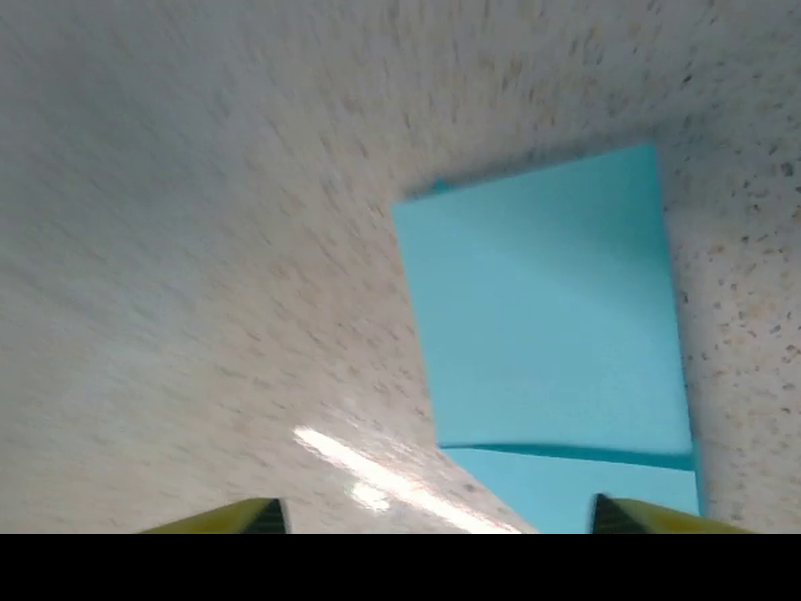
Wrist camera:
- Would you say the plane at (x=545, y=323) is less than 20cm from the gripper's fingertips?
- yes
